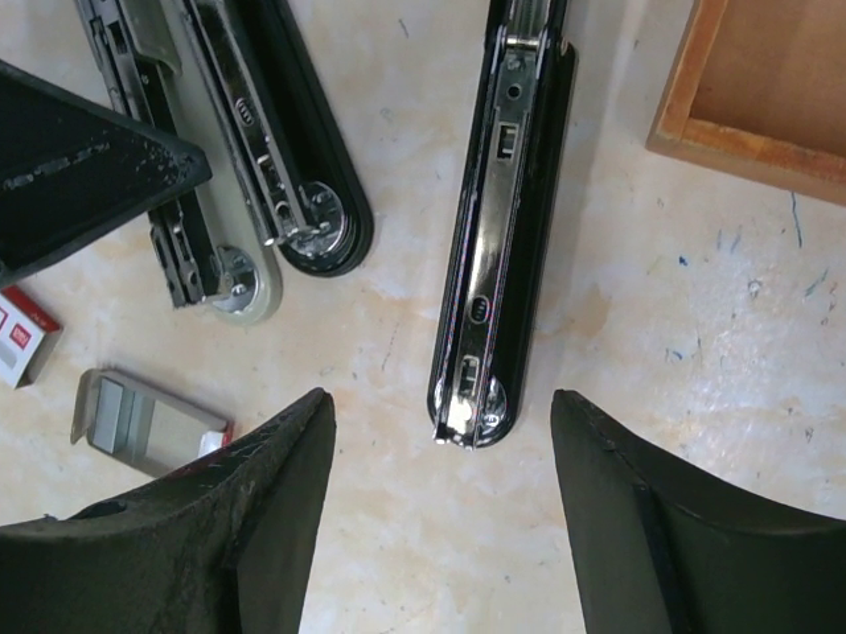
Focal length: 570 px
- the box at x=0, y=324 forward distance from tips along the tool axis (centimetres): 9.3
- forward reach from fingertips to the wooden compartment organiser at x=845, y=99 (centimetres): 8.7
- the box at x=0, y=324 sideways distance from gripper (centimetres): left 21.6
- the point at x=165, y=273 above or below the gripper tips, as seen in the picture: above
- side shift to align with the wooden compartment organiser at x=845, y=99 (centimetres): right 12.5
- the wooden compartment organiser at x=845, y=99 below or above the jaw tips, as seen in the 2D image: above
